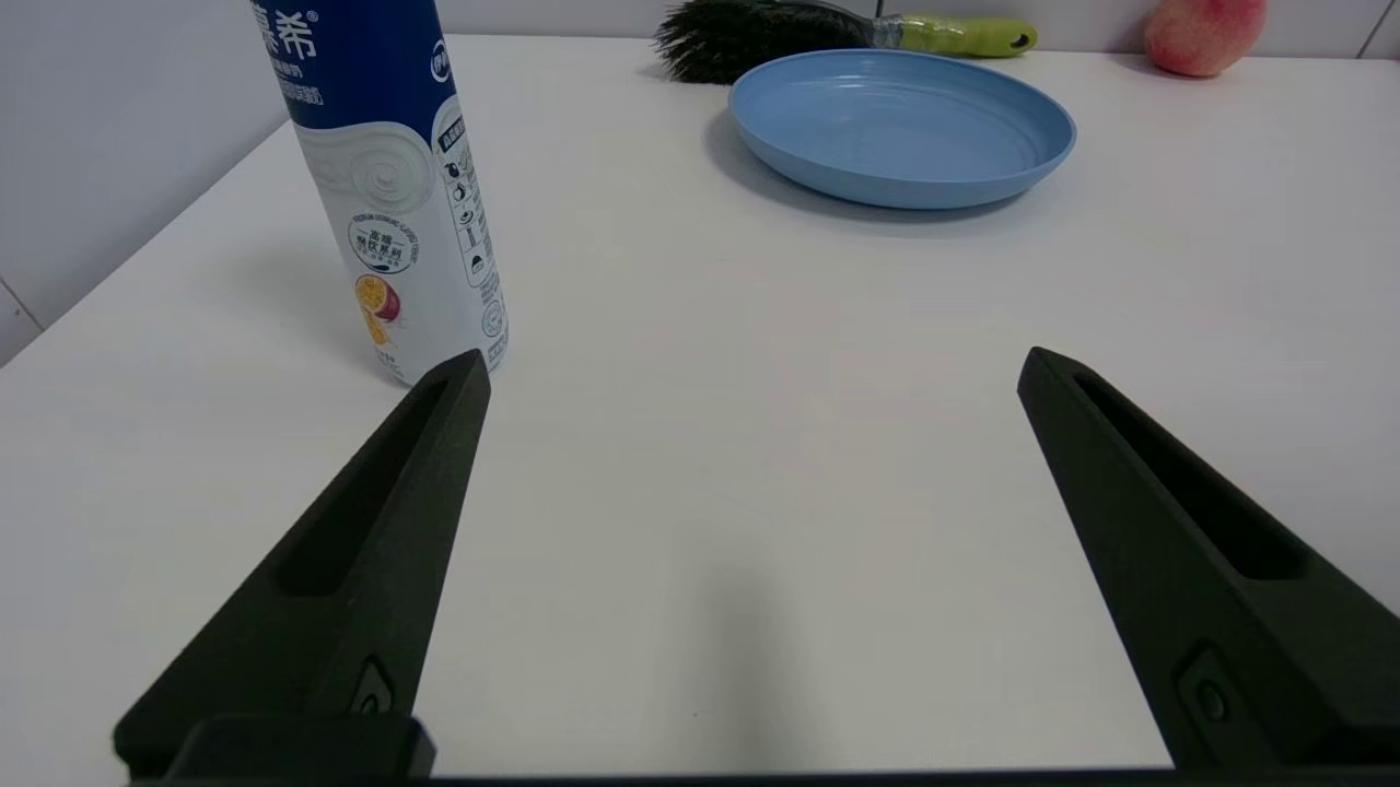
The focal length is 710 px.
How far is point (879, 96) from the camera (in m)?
0.471
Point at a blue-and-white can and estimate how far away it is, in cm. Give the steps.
Pixel: (383, 186)
Edges: (320, 198), (472, 159)
Span in pixels = √((472 - 320)² + (198 - 159)²) = 157 px
True span ≈ 4.7 cm
Distance from the camera = focal length · true span / span in pixels = 710 · 4.7 / 157 = 21.3 cm
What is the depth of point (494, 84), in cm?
50.7
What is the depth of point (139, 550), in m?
0.210
